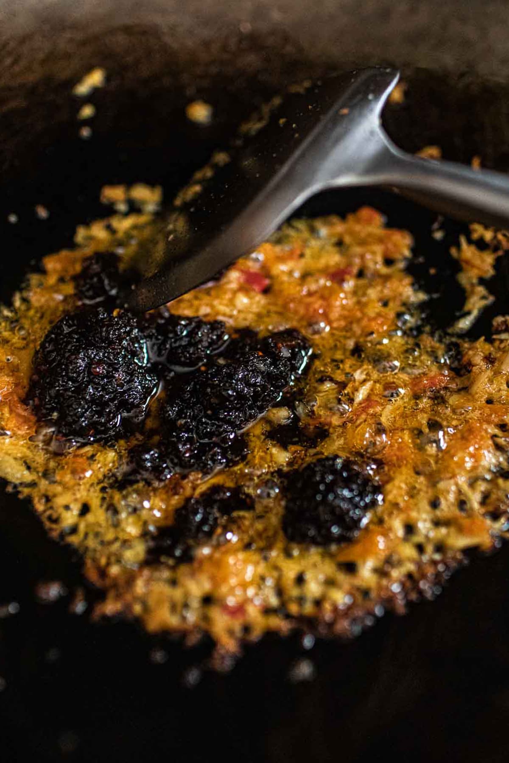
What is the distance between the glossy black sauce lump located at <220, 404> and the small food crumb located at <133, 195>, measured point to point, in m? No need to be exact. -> Close to 0.08 meters.
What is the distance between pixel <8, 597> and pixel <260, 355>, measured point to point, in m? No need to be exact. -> Close to 0.08 meters.
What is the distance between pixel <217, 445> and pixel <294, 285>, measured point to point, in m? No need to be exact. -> Close to 0.05 meters.
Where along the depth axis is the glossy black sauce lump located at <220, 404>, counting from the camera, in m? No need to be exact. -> I'd estimate 0.23 meters.
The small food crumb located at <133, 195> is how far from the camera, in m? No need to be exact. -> Approximately 0.28 meters.
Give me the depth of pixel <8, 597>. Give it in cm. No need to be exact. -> 22 centimeters from the camera.
